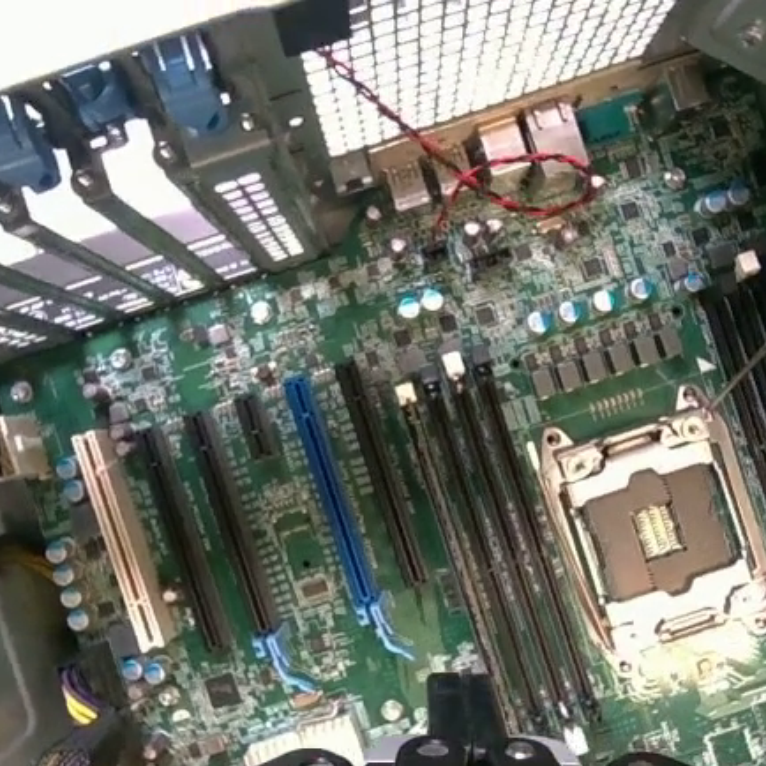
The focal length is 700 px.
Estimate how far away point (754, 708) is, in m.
0.271
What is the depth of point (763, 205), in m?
0.270
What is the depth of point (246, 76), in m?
0.163
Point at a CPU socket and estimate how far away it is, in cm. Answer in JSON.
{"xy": [650, 510], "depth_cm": 27.0}
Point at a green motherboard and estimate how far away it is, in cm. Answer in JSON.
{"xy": [408, 565], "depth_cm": 26.2}
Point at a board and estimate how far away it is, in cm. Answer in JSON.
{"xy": [761, 713], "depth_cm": 27.1}
